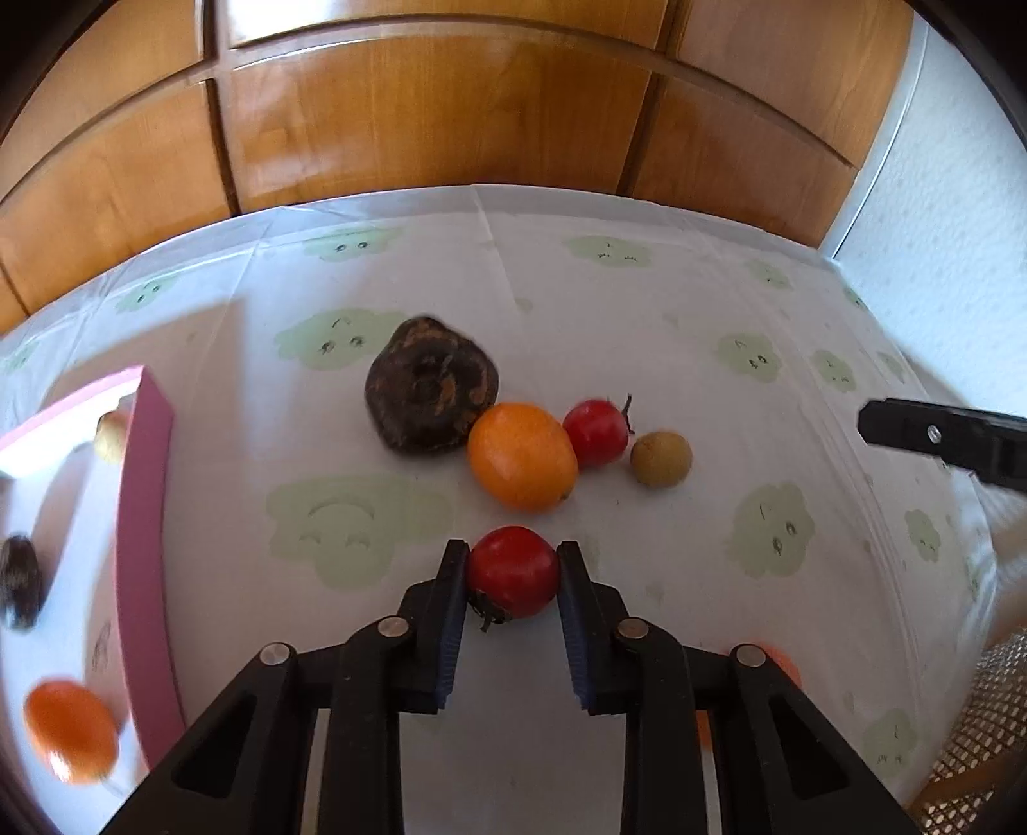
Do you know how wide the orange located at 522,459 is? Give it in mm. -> about 38 mm
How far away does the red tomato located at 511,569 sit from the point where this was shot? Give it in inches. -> about 4.0 in
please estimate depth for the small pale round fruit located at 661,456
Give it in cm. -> about 14.0 cm
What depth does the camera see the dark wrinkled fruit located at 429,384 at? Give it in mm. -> about 131 mm
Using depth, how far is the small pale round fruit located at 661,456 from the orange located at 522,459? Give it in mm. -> about 56 mm
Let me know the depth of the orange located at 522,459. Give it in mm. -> about 121 mm
